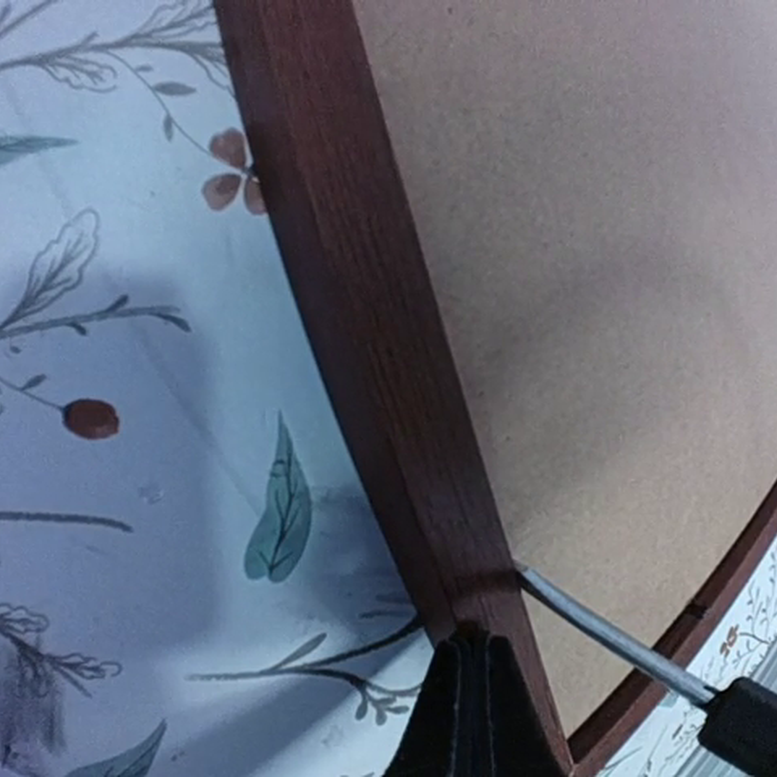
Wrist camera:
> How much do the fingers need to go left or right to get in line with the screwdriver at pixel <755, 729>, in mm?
right: 41 millimeters
